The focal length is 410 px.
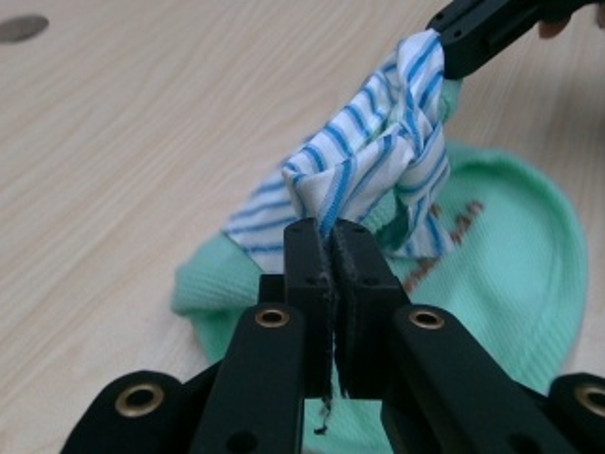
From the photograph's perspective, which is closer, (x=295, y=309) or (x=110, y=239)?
(x=295, y=309)

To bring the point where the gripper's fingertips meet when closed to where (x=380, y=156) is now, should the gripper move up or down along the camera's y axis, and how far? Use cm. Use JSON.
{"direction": "up", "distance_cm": 2.7}

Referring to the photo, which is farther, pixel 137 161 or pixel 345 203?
pixel 137 161

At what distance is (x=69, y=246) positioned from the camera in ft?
0.661

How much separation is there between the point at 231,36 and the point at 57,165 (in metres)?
0.169

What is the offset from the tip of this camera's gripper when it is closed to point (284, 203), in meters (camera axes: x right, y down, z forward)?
(-0.012, -0.016, 0.028)

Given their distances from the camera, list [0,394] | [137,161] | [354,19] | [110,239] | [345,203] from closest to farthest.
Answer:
[345,203], [0,394], [110,239], [137,161], [354,19]

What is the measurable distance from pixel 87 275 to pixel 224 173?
0.089 meters

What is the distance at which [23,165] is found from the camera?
237 mm

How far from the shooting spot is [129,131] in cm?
25.5

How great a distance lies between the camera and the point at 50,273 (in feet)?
0.630

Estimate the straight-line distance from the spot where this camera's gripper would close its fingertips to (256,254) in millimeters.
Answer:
35

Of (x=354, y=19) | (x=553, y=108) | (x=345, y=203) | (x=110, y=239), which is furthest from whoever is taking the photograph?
(x=354, y=19)

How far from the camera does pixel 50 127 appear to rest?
10.15 inches

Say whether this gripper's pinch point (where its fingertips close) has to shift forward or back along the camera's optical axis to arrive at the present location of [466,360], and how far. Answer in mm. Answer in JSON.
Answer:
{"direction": "back", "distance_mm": 52}

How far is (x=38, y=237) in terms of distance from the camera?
205 mm

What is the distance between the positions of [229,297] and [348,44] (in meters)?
0.245

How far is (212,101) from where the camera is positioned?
273 mm

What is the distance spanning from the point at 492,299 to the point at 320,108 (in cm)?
15.5

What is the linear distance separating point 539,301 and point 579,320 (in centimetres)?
1.7

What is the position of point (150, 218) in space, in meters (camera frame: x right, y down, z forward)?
(-0.080, -0.004, 0.213)

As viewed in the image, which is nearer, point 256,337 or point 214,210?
point 256,337

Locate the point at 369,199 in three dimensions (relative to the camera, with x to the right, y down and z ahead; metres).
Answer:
(0.020, -0.008, 0.125)

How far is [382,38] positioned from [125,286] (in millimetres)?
262

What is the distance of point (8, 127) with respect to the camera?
0.258 m

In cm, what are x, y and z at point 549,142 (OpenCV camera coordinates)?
(14.6, -5.0, 24.8)

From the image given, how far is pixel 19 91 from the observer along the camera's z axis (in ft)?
0.930
